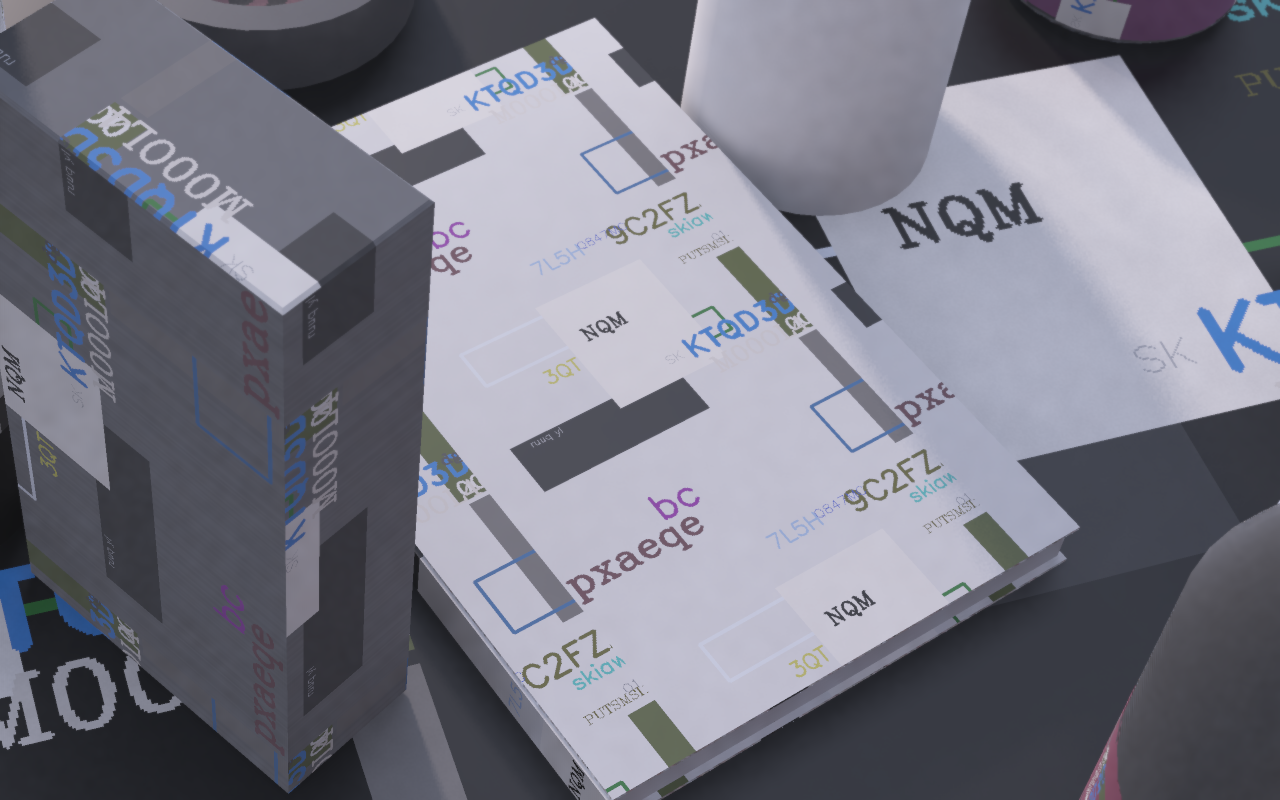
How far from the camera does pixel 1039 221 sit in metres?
0.719

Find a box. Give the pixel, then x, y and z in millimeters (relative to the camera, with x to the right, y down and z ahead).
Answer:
(212, 373), at (-82, -5, 476)

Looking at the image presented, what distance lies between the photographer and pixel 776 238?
2.243ft

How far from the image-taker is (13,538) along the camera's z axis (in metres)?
0.614

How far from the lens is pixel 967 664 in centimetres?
62.0

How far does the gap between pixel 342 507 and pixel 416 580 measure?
0.108m

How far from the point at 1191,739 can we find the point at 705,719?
0.672 ft

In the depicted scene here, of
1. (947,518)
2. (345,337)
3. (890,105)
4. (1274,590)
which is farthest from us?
(890,105)

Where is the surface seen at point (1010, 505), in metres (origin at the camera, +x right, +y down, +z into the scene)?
(0.095, 0.027, 0.634)

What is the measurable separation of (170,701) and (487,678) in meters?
0.076

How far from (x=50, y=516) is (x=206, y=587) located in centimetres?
5.9

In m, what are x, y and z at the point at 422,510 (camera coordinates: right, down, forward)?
(-0.054, 0.027, 0.614)

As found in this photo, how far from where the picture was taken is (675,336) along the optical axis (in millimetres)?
658

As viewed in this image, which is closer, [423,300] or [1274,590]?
[1274,590]

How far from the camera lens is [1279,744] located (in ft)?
1.248

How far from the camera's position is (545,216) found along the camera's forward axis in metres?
0.680

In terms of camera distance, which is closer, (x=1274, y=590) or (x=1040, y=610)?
(x=1274, y=590)

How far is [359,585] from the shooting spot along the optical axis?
539 millimetres
